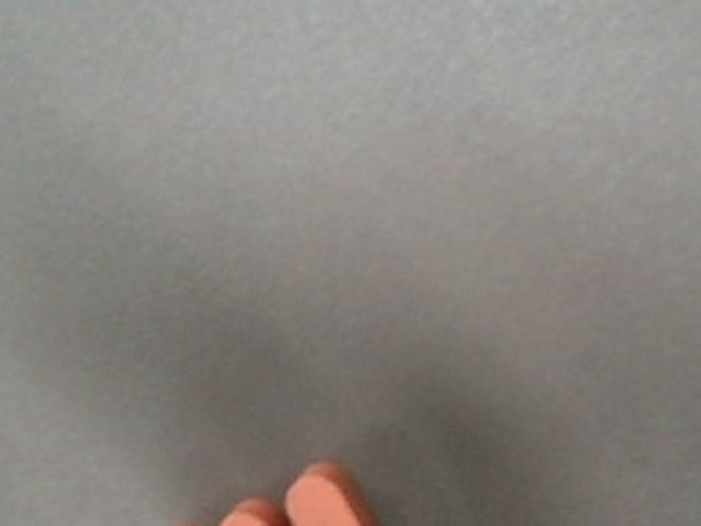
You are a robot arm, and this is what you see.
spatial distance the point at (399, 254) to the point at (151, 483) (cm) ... 4.9
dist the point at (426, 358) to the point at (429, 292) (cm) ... 0.9
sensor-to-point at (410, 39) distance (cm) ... 13.9
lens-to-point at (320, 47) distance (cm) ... 14.1
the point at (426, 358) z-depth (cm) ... 14.3
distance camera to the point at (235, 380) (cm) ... 14.7
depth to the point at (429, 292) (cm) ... 14.2
